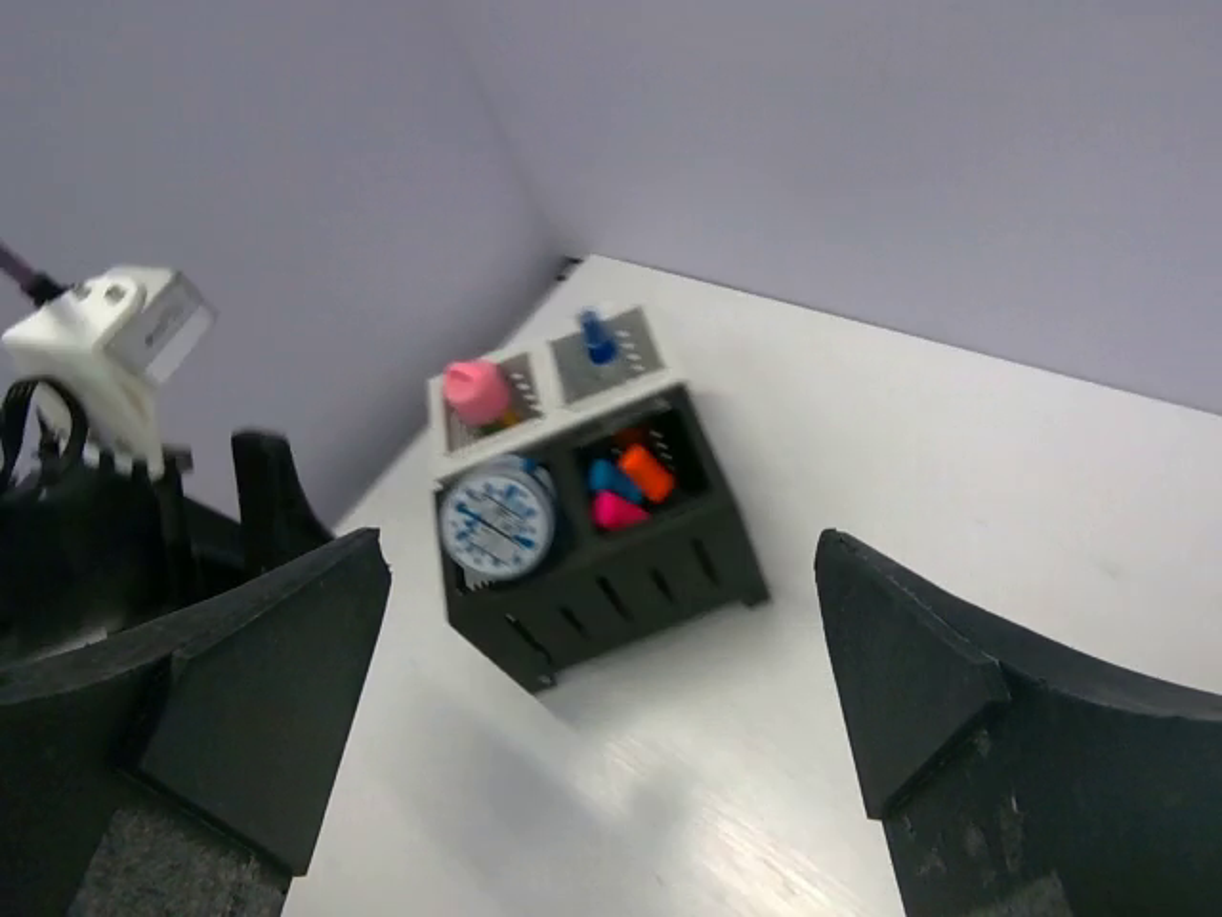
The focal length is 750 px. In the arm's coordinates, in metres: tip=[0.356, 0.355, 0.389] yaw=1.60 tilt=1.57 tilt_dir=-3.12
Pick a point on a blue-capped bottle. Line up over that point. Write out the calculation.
Blue-capped bottle: pixel (602, 339)
Where the gripper would land: (828, 891)
Error right in the image ≈ -0.088 m
Error up in the image ≈ 0.335 m
Image right, in the arm's axes = (cos(yaw), sin(yaw)) = (cos(1.60), sin(1.60)) = (-0.029, 1.000)
Image up, in the arm's axes = (-sin(yaw), cos(yaw)) = (-1.000, -0.029)
Move = error right * image right + error up * image up = -0.088 * (-0.029, 1.000) + 0.335 * (-1.000, -0.029) = (-0.332, -0.098) m
Goal = tip + move = (0.356, 0.355) + (-0.332, -0.098) = (0.024, 0.257) m
Distance to move = sqrt((-0.332)^2 + (-0.098)^2) = 0.346 m
Lined up to begin with (within 0.02 m)? 0.346 >= 0.02, so no
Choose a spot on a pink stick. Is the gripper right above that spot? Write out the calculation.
Pink stick: pixel (474, 388)
Where the gripper would land: (828, 891)
Error right in the image ≈ -0.177 m
Error up in the image ≈ 0.296 m
Image right, in the arm's axes = (cos(yaw), sin(yaw)) = (cos(1.60), sin(1.60)) = (-0.029, 1.000)
Image up, in the arm's axes = (-sin(yaw), cos(yaw)) = (-1.000, -0.029)
Move = error right * image right + error up * image up = -0.177 * (-0.029, 1.000) + 0.296 * (-1.000, -0.029) = (-0.291, -0.186) m
Goal = tip + move = (0.356, 0.355) + (-0.291, -0.186) = (0.065, 0.169) m
Distance to move = sqrt((-0.291)^2 + (-0.186)^2) = 0.345 m
Lined up (within 0.02 m)? 0.345 >= 0.02, so no
